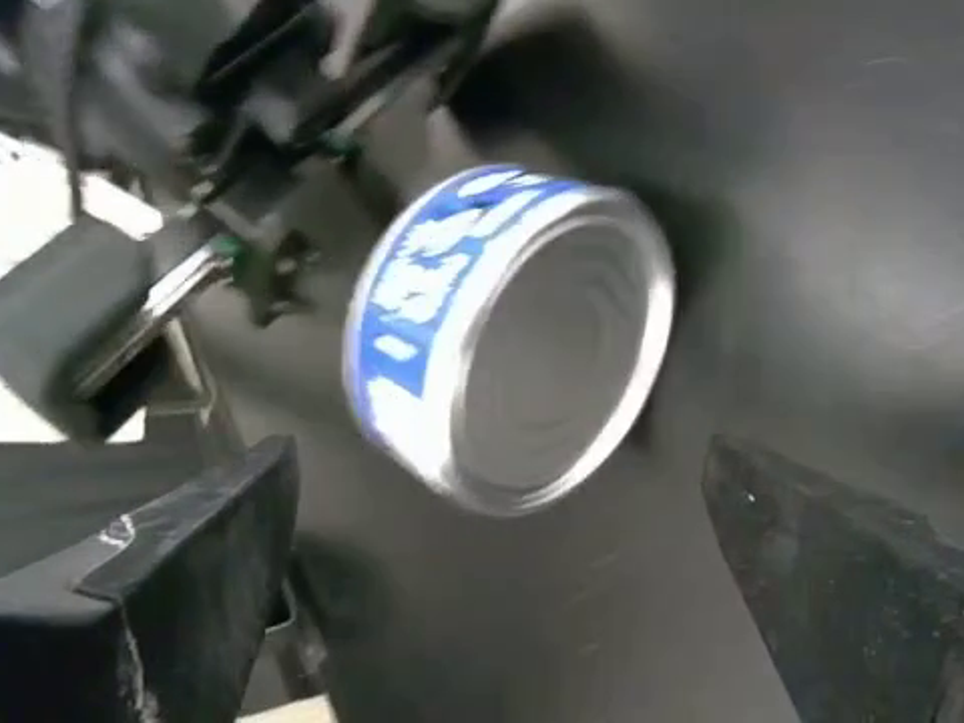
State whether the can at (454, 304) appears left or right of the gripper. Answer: left
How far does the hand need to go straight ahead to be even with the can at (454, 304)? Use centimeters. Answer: 3.7
